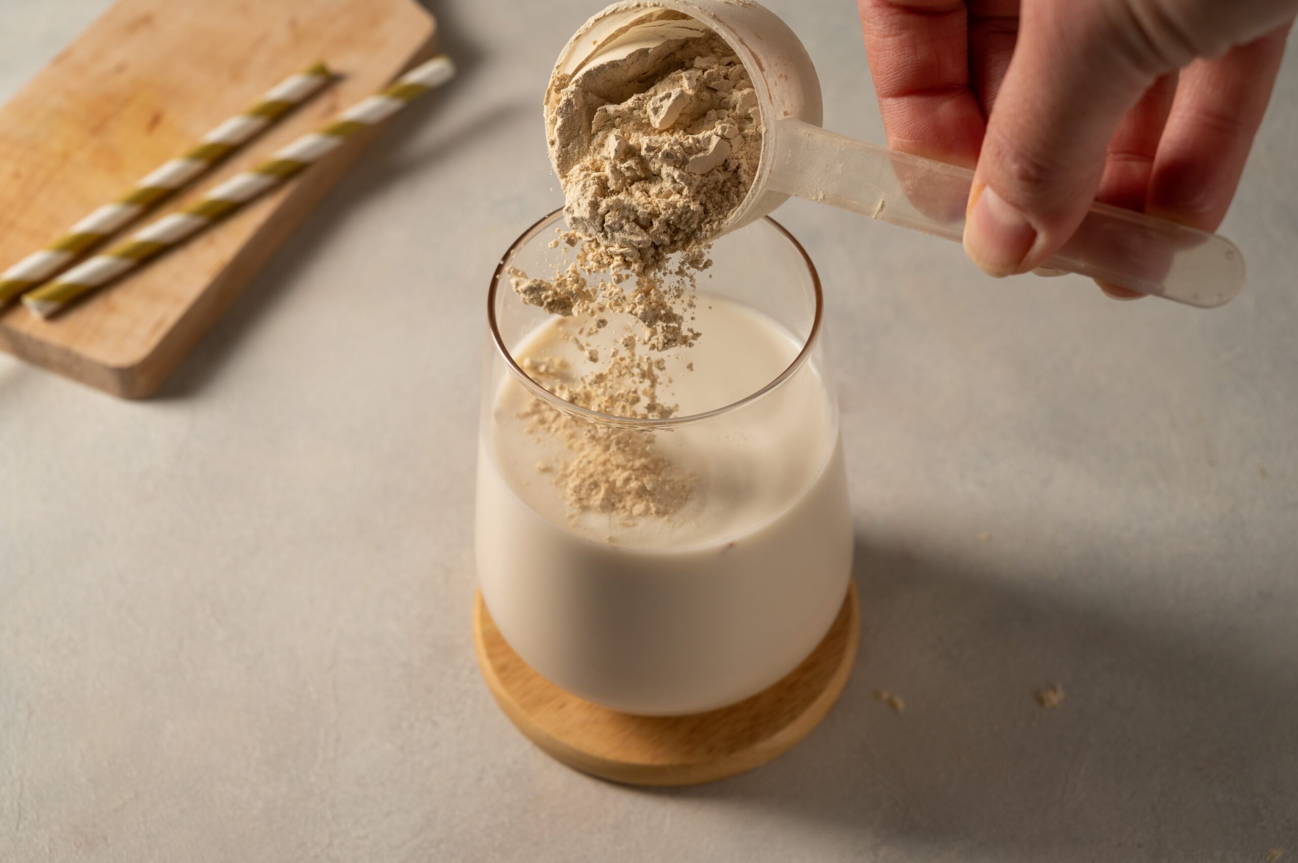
The distance between the lens and the wooden coaster is 41.4 cm.
The striped straw located at column 237, row 192 appears at a camera distance of 53.9 cm.
A straight line from the striped straw located at column 237, row 192 to the wooden coaster located at column 669, row 735 would be 23.6 cm long.
A straight line from the scoop handle located at column 946, row 200 to the glass rim located at column 648, row 421 would be 7.8 cm long.
